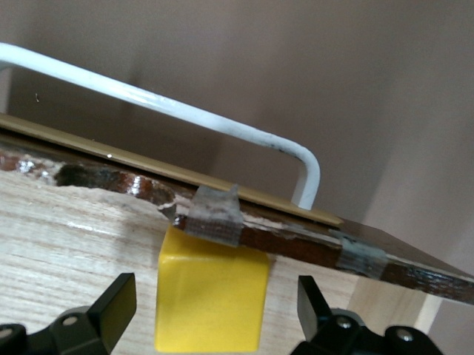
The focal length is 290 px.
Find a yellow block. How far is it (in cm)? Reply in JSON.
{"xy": [211, 282], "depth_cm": 13.0}
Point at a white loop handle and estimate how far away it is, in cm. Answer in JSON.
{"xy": [12, 55], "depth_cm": 11.9}
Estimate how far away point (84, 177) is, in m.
0.105
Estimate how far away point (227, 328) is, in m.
0.136
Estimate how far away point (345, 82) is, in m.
0.274
